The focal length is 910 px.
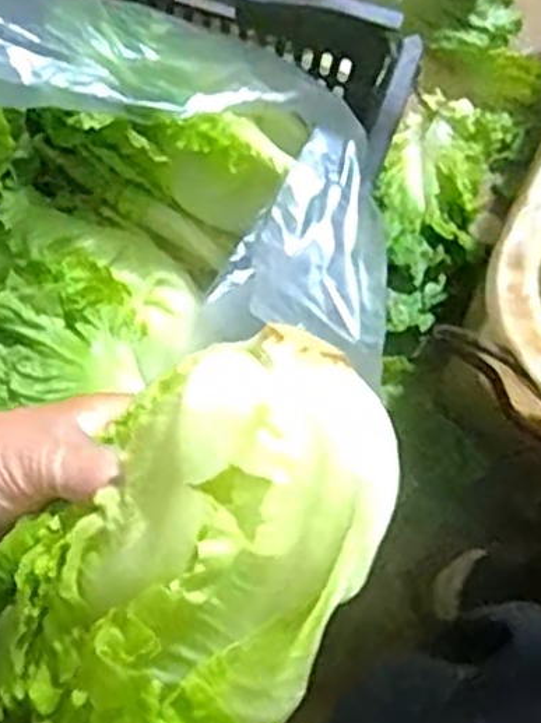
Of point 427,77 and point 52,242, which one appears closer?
point 52,242

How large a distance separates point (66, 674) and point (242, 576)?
0.077 m

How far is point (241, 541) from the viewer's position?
0.985 ft

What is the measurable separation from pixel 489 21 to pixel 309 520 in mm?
777

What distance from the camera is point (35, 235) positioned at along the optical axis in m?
0.688

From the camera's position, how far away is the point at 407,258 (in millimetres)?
850

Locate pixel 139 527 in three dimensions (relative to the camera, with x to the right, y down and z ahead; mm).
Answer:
(-44, 54, 311)

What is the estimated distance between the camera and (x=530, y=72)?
908mm

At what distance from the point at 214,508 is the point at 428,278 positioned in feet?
1.942

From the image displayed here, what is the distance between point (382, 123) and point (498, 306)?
146mm

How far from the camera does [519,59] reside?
35.55 inches

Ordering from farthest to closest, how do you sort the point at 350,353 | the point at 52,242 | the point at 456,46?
the point at 456,46
the point at 52,242
the point at 350,353

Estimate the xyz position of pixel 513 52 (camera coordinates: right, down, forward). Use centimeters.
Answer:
(24.4, -31.1, 90.6)

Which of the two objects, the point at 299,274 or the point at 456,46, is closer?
the point at 299,274

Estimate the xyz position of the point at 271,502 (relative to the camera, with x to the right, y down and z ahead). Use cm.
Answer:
(0.0, 4.4, 30.1)

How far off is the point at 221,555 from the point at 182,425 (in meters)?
0.044

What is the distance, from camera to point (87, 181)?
71.7 cm

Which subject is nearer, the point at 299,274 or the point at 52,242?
the point at 299,274

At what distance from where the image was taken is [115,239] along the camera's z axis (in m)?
0.698

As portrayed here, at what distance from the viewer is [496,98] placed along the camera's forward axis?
92.3 cm

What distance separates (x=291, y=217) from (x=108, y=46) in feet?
0.618

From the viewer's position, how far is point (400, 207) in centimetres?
87.7

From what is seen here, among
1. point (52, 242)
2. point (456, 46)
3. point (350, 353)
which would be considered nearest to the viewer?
point (350, 353)
